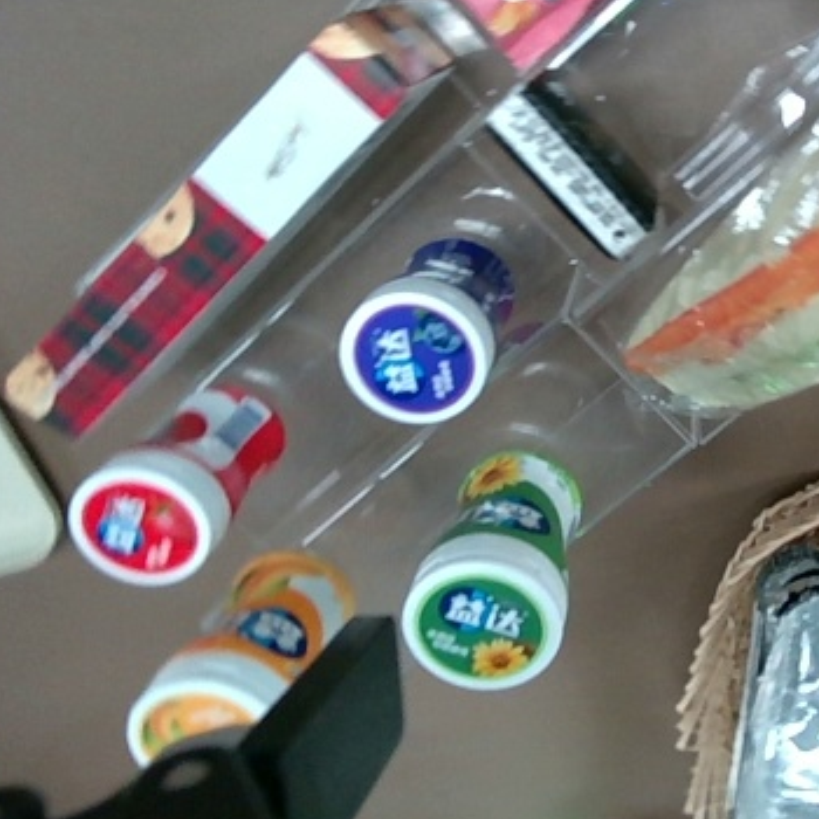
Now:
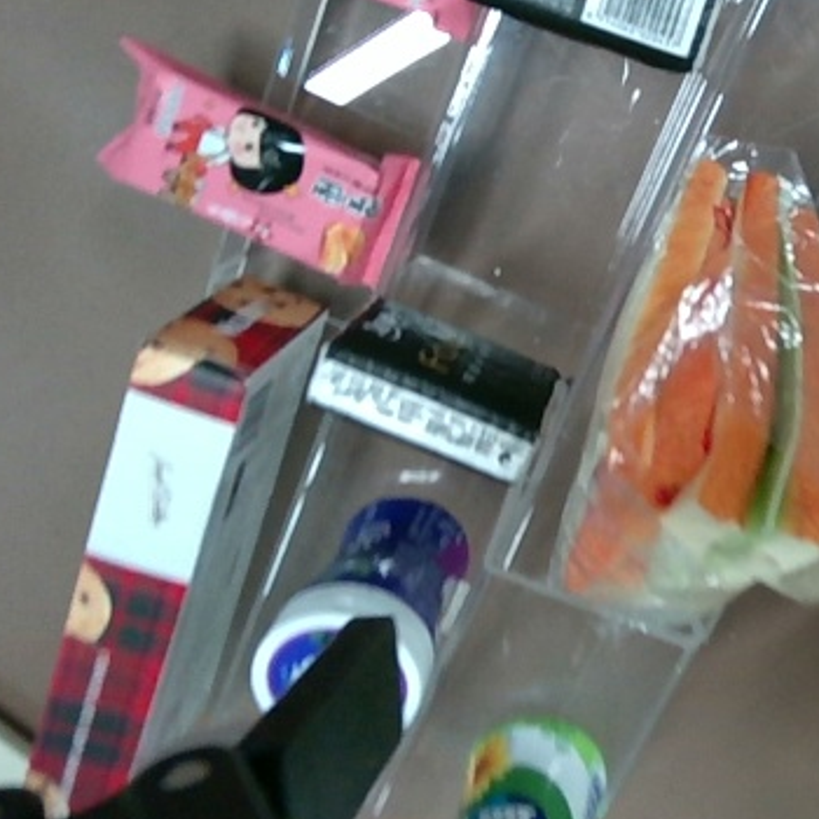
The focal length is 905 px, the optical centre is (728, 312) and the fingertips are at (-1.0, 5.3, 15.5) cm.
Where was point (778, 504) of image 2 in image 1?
out of view
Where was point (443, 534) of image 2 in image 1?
[505, 285]
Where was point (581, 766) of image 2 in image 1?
[570, 503]
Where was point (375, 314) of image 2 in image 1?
[548, 79]
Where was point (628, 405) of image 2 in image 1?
out of view
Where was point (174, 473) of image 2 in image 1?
[307, 140]
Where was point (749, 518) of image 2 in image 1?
out of view
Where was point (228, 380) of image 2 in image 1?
[392, 81]
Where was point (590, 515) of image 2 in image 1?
[741, 280]
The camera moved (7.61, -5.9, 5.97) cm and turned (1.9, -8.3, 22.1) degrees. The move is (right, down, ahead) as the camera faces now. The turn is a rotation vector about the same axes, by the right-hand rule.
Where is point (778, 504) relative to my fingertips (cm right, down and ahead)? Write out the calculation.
Same point in image 1: out of view, so can't triangulate
Estimated depth: about 17.9 cm
Right of the camera = (x - centre x) * depth / focal length = (778 - 728) * 17.9 / 905 = 1.0 cm
Down from the camera = (y - centre y) * depth / focal length = (504 - 312) * 17.9 / 905 = 3.8 cm
From the fingertips = (right, down, depth) - fingertips = (1.0, 3.8, 17.9) - (-1.0, 5.3, 15.5) = (2.0, -1.5, 2.4) cm
Between the fingers? no
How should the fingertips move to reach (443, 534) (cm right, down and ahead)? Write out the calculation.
Same point in image 1: (505, 285)
Lens distortion: small
Without the rotation = (505, 285) rotated by (-1.9, 8.3, -22.1) degrees = (649, 374)
Parallax in x = 649 - 443 = 206 px
Pixels from centre = 649 - 728 = -79 px
Depth = (focal length * move right - pixels from centre * move ahead) / parallax = (905 * 7.61 - (-79) * 5.97) / 206 = (6887.05 - (-471.63)) / 206 = 7358.68 / 206 = 35.7 cm
Right of the camera = (x - centre x) * depth / focal length = (443 - 728) * 35.7 / 905 = -11.2 cm
Down from the camera = (y - centre y) * depth / focal length = (534 - 312) * 35.7 / 905 = 8.8 cm
From the fingertips = (right, down, depth) - fingertips = (-11.2, 8.8, 35.7) - (-1.0, 5.3, 15.5) = (-10.2, 3.5, 20.2) cm
Between the fingers? no
